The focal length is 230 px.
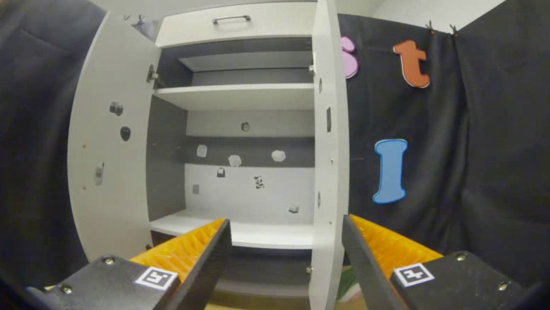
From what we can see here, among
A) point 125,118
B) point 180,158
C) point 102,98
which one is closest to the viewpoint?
point 102,98

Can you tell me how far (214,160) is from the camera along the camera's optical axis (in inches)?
31.96

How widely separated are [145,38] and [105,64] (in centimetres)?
18.6

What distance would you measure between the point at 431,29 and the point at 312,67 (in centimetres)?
101.2

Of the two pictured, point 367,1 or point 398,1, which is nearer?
point 398,1

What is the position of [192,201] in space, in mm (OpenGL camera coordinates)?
(-316, -208, -812)

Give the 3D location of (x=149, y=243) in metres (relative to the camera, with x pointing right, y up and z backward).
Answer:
(-0.357, -0.300, -0.530)

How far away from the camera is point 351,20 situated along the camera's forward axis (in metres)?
0.88

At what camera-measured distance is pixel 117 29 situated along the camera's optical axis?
33.3cm

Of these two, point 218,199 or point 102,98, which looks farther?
point 218,199

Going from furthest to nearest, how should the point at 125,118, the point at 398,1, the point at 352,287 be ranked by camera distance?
the point at 398,1 > the point at 352,287 > the point at 125,118

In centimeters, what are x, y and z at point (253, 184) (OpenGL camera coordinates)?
(-7.6, -12.2, -80.5)

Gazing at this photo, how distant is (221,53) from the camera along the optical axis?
0.62 metres

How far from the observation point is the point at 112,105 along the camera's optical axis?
1.266 feet

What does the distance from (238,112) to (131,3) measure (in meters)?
2.72

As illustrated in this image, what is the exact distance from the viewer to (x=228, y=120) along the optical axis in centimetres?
80.8

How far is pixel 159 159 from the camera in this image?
624 mm

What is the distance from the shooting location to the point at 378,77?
84.4 centimetres

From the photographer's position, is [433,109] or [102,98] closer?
[102,98]

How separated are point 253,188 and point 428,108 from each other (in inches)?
33.64

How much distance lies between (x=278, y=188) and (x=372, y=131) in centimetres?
45.4

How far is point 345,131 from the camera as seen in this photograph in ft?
0.85

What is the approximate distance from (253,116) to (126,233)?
603 mm
